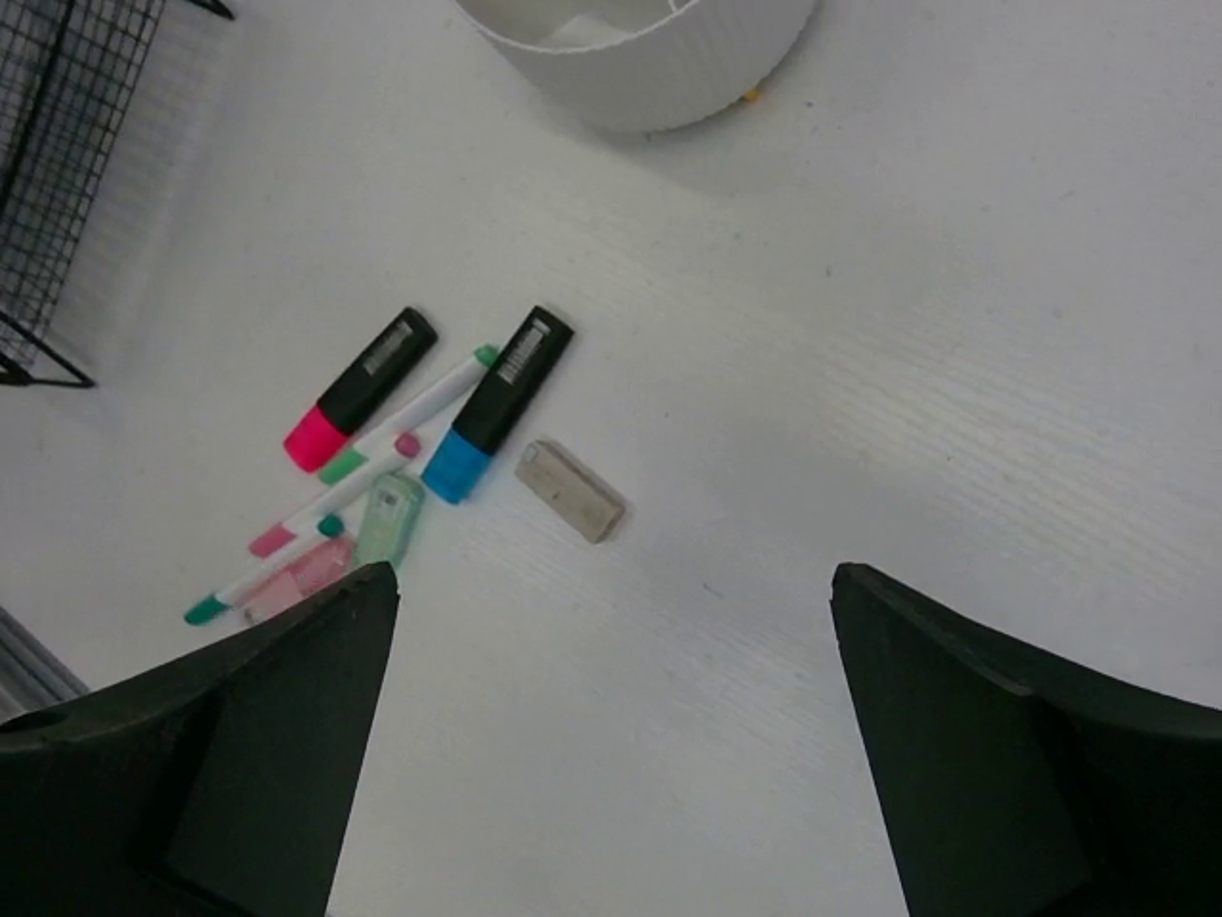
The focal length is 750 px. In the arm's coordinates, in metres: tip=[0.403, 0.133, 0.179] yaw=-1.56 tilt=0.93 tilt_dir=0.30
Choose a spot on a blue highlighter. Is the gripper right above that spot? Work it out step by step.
Blue highlighter: pixel (497, 405)
Spot straight below the gripper: (769, 531)
Offset right in the picture ≈ -0.125 m
Offset up in the picture ≈ 0.059 m
Picture right, in the arm's axes = (cos(yaw), sin(yaw)) = (cos(-1.56), sin(-1.56)) = (0.011, -1.000)
Picture up, in the arm's axes = (-sin(yaw), cos(yaw)) = (1.000, 0.011)
Move = offset right · picture right + offset up · picture up = -0.125 · (0.011, -1.000) + 0.059 · (1.000, 0.011) = (0.058, 0.126) m
New position = tip + move = (0.403, 0.133) + (0.058, 0.126) = (0.461, 0.259) m
Length of the move = √(0.058² + 0.126²) = 0.139 m
Lined up (within 0.02 m)? 0.139 ≥ 0.02, so no
